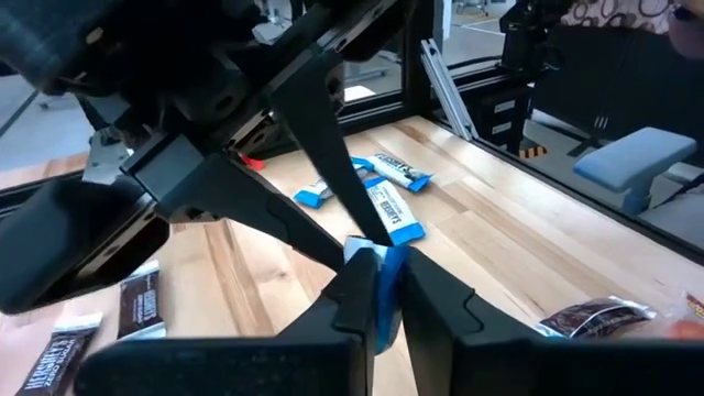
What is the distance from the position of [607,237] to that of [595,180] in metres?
0.402

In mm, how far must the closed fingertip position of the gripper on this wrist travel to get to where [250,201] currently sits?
52

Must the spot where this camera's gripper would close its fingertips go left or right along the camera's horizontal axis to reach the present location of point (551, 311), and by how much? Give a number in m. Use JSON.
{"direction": "right", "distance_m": 0.127}

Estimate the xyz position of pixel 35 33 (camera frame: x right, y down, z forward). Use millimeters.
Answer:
(-72, -38, 80)

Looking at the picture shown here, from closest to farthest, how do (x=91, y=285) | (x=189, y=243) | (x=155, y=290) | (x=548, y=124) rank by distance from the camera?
1. (x=91, y=285)
2. (x=155, y=290)
3. (x=189, y=243)
4. (x=548, y=124)

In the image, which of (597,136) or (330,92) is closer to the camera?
(330,92)

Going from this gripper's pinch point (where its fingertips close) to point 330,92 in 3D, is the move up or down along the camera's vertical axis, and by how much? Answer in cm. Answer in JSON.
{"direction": "up", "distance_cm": 5.9}

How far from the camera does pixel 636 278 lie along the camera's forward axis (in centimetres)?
26.3

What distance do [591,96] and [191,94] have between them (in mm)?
2486

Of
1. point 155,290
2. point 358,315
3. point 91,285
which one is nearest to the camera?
point 358,315

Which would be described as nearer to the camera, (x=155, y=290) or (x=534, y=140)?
(x=155, y=290)

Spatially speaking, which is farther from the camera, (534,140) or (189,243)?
(534,140)

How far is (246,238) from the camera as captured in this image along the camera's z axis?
0.335 metres

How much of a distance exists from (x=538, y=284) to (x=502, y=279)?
0.026m

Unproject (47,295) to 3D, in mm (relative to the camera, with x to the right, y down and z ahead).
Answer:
(-97, 30, 111)

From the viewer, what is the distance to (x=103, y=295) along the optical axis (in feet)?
0.942

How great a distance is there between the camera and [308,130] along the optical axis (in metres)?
0.122

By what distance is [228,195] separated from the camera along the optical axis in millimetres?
119

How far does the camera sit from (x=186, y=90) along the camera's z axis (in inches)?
4.48

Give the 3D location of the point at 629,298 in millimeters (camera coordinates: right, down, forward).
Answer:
(194, 69, 249)

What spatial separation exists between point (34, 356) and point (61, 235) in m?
0.217

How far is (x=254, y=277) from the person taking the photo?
29.3 cm

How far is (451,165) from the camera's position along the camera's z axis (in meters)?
0.416

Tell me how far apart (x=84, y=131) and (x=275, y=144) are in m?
2.965

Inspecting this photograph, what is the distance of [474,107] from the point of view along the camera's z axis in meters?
0.574

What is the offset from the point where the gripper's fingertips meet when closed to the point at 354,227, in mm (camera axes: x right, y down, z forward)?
(-11, 5, 227)

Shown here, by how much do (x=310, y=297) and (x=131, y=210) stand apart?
0.170 meters
